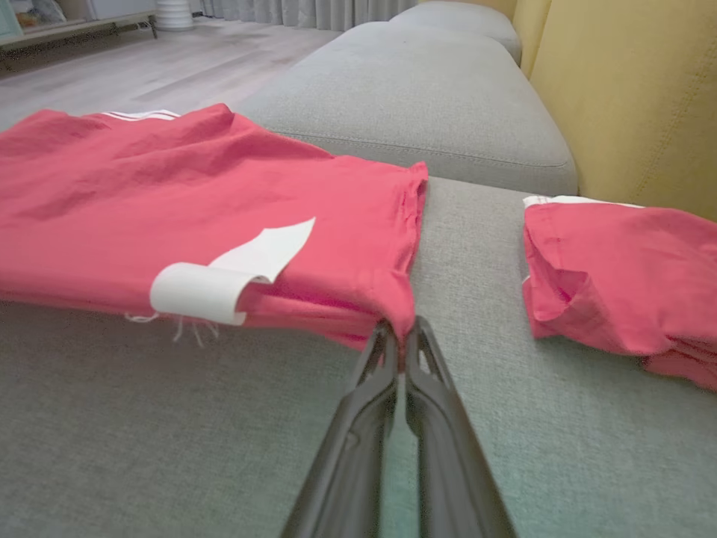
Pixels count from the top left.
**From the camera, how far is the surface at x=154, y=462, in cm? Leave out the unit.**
14.3

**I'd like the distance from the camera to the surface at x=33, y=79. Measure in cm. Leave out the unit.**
186.1

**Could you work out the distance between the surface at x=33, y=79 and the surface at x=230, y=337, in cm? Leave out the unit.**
239.3

